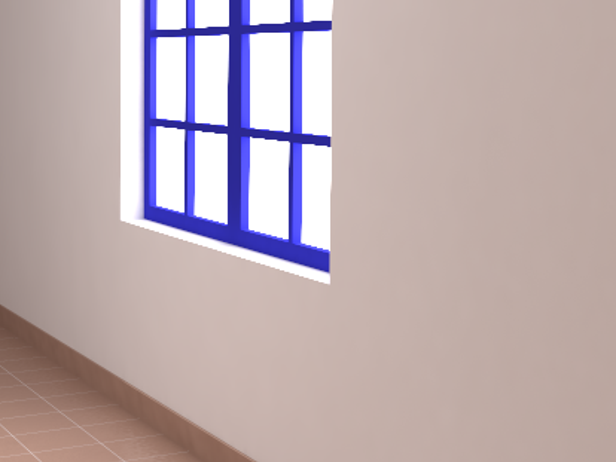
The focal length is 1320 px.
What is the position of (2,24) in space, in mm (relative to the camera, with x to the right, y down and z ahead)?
(-1511, -1028, 6615)

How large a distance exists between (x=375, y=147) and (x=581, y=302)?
88 cm

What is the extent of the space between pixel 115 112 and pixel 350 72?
6.21 feet

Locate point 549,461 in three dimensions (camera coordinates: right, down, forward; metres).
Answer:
(0.51, 0.48, 2.79)

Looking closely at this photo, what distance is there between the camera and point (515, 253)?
112 inches

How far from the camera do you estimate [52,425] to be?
194 inches

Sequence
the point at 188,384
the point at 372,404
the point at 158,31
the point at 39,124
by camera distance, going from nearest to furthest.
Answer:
the point at 372,404, the point at 188,384, the point at 158,31, the point at 39,124

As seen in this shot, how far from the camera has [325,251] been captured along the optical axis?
12.7ft

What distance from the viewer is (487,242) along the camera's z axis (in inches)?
116

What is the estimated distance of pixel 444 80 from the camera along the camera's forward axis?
3.07 metres

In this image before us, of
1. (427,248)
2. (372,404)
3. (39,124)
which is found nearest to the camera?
(427,248)

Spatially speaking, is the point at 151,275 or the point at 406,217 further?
the point at 151,275

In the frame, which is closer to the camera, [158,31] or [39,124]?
[158,31]

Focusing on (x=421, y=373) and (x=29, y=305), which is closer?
(x=421, y=373)

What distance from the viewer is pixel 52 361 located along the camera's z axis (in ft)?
19.6

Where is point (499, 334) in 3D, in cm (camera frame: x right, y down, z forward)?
(42, 23, 293)

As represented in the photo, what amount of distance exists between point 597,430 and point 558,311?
25 cm

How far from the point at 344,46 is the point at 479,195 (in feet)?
2.40

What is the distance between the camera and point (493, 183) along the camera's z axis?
2912mm

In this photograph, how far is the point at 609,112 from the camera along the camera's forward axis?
2.54m

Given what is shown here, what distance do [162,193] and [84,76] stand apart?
0.66 m

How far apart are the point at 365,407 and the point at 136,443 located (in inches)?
56.2

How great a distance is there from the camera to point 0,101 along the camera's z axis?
669 cm
